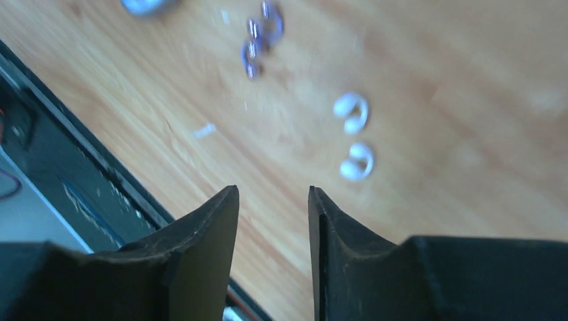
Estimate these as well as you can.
how far away is the spot at pixel (469, 165) from the spot at pixel (102, 74)
Use millimeters. Roughly is fine.
Roughly 372 millimetres.

how far away is the spot at pixel (421, 139) from the spot at pixel (446, 78)
Use millimeters. Roughly is fine.
Roughly 44 millimetres.

how far away is the spot at pixel (53, 105) from the spot at pixel (491, 142)
Use millimeters. Roughly is fine.
Roughly 485 millimetres.

What's the depth of the spot at pixel (421, 139) in this frame in millimeters? Roughly is fine.
The camera is 208 millimetres from the spot at pixel (421, 139).

Say whether the spot at pixel (469, 165) is located less than 82 millimetres from the camera that shot this. Return a boolean.
False

Which one is closer up, the spot at pixel (496, 33) or the spot at pixel (53, 105)?
The nearer one is the spot at pixel (496, 33).

Tell me the distance from the viewpoint to the spot at pixel (491, 142). Use millimeters. Roughly is fine.
Close to 191 millimetres.

Range to the spot at pixel (102, 74) in millimeters? Roughly is fine.
Close to 325 millimetres.

